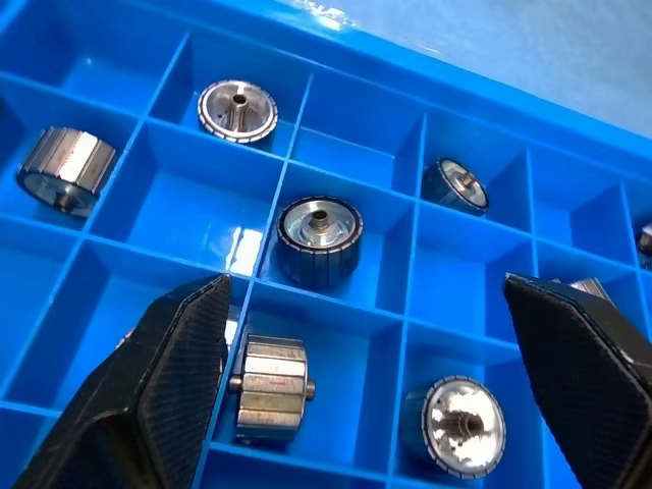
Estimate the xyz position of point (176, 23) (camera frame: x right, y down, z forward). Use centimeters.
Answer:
(-6.1, -9.3, 16.7)

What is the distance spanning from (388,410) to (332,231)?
0.07 m

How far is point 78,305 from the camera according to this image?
133 mm

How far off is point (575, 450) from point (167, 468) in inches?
2.81

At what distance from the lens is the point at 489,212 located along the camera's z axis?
0.676 ft

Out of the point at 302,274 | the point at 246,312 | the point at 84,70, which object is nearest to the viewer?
the point at 246,312

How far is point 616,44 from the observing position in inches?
13.29

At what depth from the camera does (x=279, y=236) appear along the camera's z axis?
157 mm

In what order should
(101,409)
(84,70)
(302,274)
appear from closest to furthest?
1. (101,409)
2. (302,274)
3. (84,70)

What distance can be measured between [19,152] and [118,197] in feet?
0.19

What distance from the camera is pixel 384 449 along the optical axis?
12.8cm

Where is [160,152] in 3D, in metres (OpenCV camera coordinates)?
(-0.066, -0.038, 0.164)

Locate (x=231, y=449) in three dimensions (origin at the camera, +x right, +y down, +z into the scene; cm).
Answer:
(-2.6, 6.0, 11.7)

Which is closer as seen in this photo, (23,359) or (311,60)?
(23,359)

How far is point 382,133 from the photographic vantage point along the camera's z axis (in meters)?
0.20

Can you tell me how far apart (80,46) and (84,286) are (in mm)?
120

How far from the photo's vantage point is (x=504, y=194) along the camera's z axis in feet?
0.66

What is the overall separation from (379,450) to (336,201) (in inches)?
3.73

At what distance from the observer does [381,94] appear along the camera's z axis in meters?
0.18

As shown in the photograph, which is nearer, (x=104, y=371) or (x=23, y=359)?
(x=104, y=371)

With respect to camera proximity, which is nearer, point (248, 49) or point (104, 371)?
point (104, 371)

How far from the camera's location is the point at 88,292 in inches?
5.41

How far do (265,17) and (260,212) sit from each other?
0.264 ft
